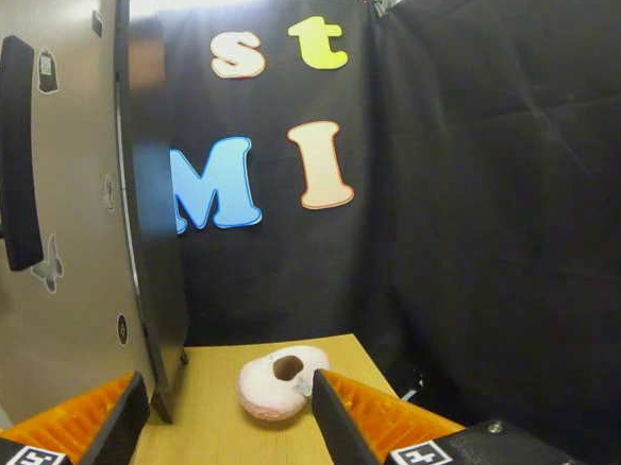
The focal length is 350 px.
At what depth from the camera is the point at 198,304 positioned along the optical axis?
0.947m

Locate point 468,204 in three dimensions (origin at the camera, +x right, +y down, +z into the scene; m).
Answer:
(0.386, -0.072, 0.752)

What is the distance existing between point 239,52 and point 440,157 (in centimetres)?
72.2

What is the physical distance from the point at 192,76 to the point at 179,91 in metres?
0.073

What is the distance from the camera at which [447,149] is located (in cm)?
79.6

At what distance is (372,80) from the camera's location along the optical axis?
992 mm

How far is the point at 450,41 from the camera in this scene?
716 mm

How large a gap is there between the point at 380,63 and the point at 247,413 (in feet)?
3.872

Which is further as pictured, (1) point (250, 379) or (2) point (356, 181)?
(2) point (356, 181)

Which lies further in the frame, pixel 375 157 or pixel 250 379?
pixel 375 157

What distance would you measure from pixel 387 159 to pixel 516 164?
1.410 ft

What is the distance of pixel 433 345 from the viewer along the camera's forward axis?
0.836 metres

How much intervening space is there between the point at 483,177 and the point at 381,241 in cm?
38.6

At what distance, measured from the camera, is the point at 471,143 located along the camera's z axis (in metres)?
0.728

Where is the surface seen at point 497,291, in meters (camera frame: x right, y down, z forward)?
(0.433, 0.149, 0.676)

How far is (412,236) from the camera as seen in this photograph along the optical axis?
35.94 inches

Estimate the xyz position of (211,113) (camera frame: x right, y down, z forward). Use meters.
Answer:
(-0.285, -0.411, 0.926)

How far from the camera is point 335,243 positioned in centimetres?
98.3

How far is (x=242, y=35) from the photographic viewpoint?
94.5cm

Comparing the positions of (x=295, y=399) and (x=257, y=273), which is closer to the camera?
(x=295, y=399)

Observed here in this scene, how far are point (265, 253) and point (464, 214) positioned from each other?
1.824ft
